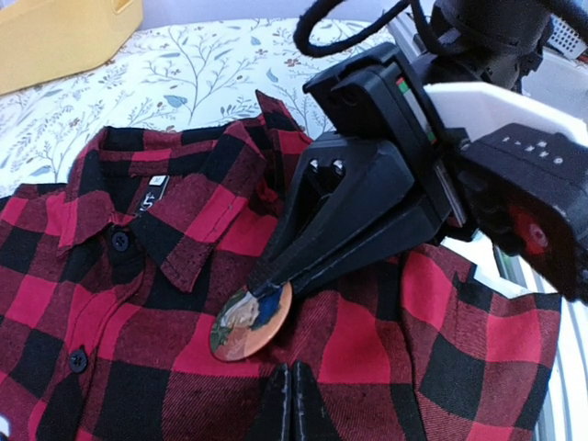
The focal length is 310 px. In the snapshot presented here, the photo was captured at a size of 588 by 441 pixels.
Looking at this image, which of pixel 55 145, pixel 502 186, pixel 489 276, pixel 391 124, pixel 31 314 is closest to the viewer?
pixel 502 186

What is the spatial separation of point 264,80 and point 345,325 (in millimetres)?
257

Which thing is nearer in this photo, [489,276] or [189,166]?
[489,276]

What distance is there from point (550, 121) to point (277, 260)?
0.348 feet

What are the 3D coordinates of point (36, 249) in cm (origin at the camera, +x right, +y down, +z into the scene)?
(-18.8, 2.4, 17.7)

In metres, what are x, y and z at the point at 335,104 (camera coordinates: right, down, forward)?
(0.019, -0.047, 0.125)

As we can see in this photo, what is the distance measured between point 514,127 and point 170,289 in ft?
0.533

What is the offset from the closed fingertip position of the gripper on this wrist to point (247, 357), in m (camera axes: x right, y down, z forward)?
(-0.017, 0.001, 0.014)

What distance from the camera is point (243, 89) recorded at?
0.290m

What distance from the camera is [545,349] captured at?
132mm

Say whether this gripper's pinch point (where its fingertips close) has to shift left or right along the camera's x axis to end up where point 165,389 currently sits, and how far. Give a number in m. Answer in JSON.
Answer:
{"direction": "left", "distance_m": 0.050}

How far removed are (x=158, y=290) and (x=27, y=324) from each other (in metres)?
0.096

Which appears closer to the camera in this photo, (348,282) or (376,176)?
(376,176)

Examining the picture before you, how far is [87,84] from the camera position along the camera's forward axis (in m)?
0.314

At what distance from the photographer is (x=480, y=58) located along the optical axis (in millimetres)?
123

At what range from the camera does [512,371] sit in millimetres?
129

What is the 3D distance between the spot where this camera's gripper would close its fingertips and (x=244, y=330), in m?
0.029

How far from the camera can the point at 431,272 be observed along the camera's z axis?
0.160 m

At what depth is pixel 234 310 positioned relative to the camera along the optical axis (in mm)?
126

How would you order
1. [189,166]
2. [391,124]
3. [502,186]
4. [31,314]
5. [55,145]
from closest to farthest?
[502,186], [391,124], [31,314], [189,166], [55,145]

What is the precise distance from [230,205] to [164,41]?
33.4 centimetres

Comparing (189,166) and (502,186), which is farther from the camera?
(189,166)

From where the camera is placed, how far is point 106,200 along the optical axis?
0.603 feet

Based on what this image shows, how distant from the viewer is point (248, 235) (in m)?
0.170

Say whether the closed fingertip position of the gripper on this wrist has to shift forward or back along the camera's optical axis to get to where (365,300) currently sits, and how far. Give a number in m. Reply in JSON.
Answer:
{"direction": "forward", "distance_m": 0.053}

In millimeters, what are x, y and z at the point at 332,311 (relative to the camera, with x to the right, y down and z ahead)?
(16, 38, 121)

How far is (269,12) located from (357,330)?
0.485 m
